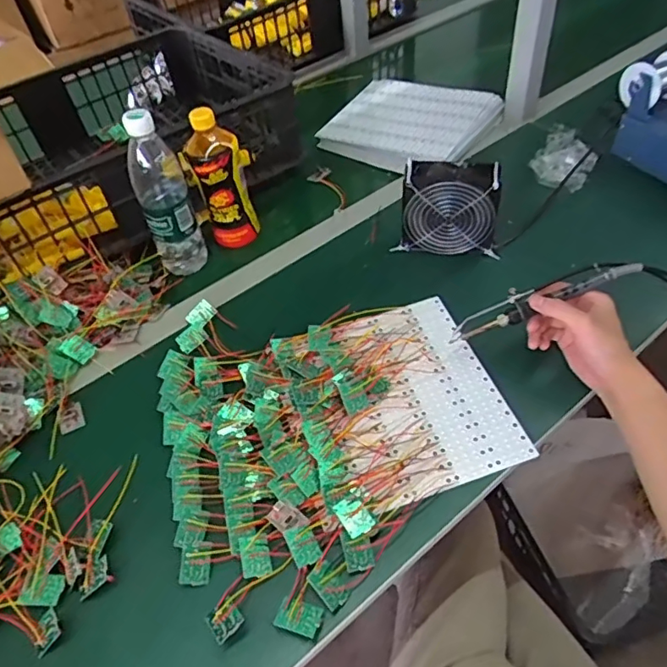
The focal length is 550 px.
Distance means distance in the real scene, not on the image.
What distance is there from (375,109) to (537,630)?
0.863 meters

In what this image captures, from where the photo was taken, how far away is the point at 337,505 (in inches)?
20.27

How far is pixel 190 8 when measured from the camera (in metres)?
1.346

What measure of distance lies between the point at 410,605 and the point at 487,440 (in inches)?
8.77

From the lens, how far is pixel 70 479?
0.584m

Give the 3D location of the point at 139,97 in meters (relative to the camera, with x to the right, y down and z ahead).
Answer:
(-0.385, -0.468, 1.095)

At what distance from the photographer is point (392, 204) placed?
0.802m

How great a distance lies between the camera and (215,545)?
512mm

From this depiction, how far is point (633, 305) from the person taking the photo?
659mm

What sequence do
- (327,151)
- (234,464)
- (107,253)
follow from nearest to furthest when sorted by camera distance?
(234,464)
(107,253)
(327,151)

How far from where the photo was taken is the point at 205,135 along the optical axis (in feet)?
2.318

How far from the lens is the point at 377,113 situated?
3.296 feet

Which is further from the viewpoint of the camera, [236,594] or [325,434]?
[325,434]

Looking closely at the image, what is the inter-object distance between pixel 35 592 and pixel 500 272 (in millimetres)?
657

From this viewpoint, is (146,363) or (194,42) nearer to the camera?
(146,363)

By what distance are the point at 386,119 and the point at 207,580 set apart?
0.800m

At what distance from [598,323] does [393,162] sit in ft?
1.508

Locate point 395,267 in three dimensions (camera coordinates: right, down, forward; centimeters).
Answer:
(8.7, -9.3, 76.9)

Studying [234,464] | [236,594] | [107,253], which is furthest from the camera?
[107,253]

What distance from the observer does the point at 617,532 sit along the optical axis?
1.241 metres

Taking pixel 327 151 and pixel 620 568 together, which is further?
pixel 620 568

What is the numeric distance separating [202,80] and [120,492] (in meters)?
0.849

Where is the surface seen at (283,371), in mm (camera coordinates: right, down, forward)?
(-56, 43, 629)
